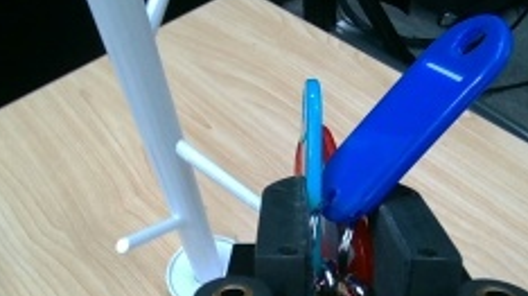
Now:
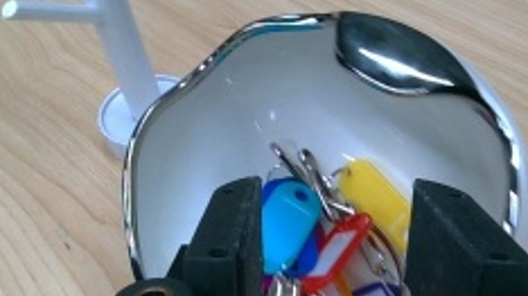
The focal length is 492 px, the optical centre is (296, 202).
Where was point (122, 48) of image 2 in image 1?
[196, 240]
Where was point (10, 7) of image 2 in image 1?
[123, 244]
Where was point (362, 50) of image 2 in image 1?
out of view
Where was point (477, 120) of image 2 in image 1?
out of view
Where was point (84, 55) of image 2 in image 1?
[152, 200]
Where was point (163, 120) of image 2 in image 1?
out of view
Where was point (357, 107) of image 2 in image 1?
out of view
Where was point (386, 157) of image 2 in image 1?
out of view
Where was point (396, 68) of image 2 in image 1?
out of view
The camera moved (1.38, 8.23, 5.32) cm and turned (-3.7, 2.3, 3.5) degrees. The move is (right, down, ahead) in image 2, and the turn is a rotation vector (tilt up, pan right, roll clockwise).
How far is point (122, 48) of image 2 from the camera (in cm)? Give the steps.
In image 1: (196, 240)
Lens distortion: small
Corrected for the turn = (196, 240) rotated by (3.7, -2.3, -3.5) degrees = (177, 215)
Disparity in y = 215 − 48 = 167 px
Pixels from centre = 215 − 202 = 13 px
Depth = (focal length × move down − pixels from centre × move ahead) ÷ disparity = (492 × 8.23 − 13 × 5.32) ÷ 167 = (4049.16 − 69.16) ÷ 167 = 3980 ÷ 167 = 23.8 cm
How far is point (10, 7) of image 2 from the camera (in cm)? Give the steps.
In image 1: (123, 244)
Lens distortion: small
Corrected for the turn = (123, 244) rotated by (3.7, -2.3, -3.5) degrees = (103, 224)
Disparity in y = 224 − 7 = 217 px
Pixels from centre = 224 − 202 = 22 px
Depth = (focal length × move down − pixels from centre × move ahead) ÷ disparity = (492 × 8.23 − 22 × 5.32) ÷ 217 = (4049.16 − 117.04) ÷ 217 = 3932.12 ÷ 217 = 18.1 cm
